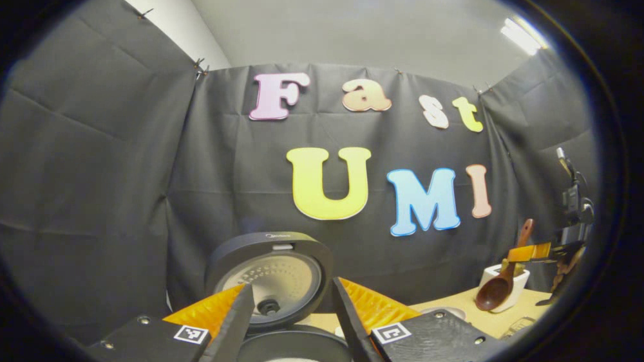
the point at (203, 52) depth from viewpoint = 156cm
nearer of the point at (380, 197) and the point at (445, 117) = the point at (380, 197)
point-to-point distance the point at (445, 117)–the point at (272, 35) = 220cm
depth offset the point at (236, 85) relative to the point at (179, 318) = 88cm
the point at (272, 35) observed depth = 185cm
estimated 3D distance, the point at (236, 85) to the point at (203, 52) = 143cm
estimated depth of the point at (263, 219) = 75cm
d(the point at (263, 219), the point at (380, 197)) = 49cm
